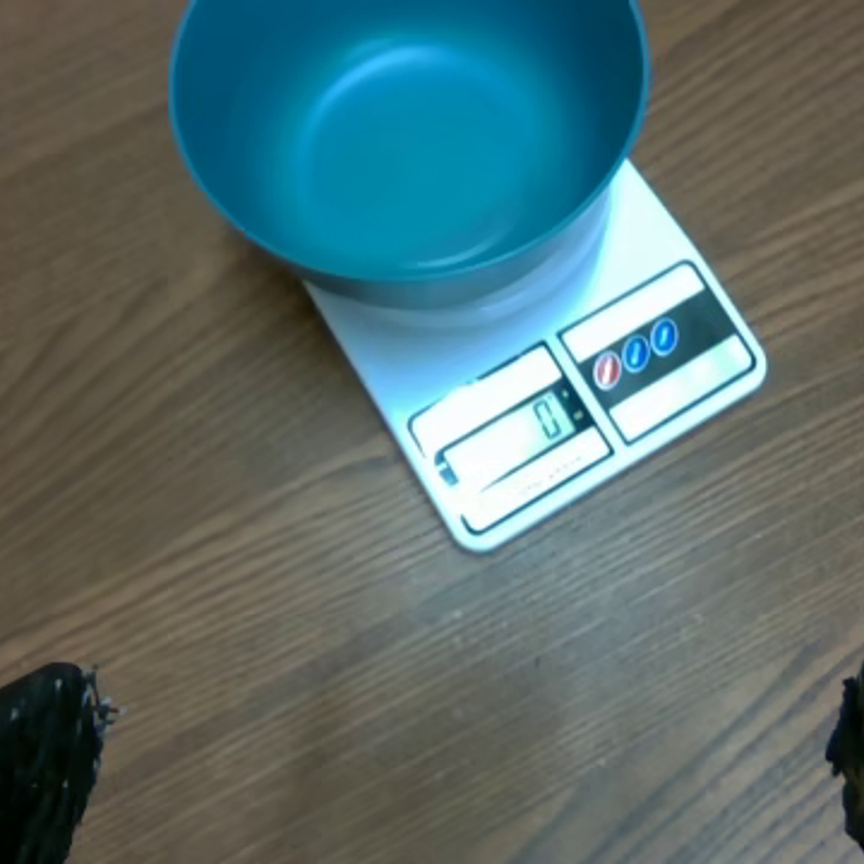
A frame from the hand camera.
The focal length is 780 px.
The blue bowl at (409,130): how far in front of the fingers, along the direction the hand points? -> Approximately 28.5 centimeters.
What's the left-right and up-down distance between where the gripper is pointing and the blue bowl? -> Left by 2.9 centimeters; up by 4.2 centimeters.
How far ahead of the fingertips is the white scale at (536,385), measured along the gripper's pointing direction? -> Approximately 22.9 centimeters.
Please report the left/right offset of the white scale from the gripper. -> Right by 2.5 centimeters.
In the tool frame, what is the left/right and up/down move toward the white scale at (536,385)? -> Right by 2.5 centimeters; down by 5.2 centimeters.
